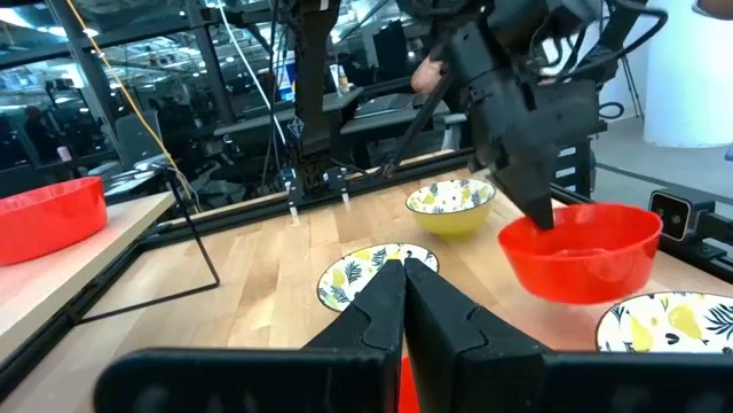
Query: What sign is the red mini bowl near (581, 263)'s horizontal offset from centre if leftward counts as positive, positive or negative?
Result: Negative
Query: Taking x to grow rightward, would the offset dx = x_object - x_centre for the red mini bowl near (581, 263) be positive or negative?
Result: Positive
